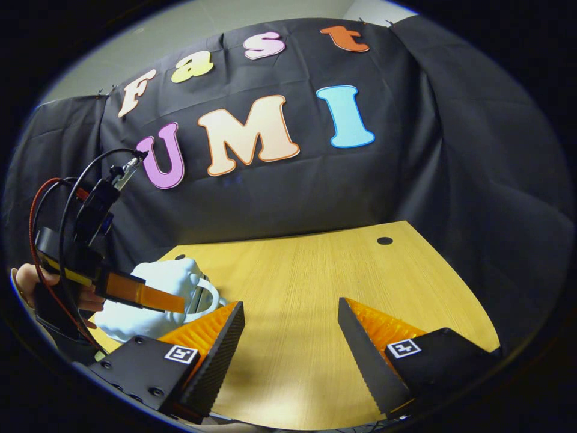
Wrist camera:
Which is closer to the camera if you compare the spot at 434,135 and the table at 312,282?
table at 312,282
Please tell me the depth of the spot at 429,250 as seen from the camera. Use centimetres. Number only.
49.0
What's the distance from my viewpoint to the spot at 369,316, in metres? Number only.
0.107
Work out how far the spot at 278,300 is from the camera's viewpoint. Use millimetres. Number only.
454
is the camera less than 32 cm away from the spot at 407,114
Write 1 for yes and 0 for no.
0
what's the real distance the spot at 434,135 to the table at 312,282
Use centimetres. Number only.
83.8
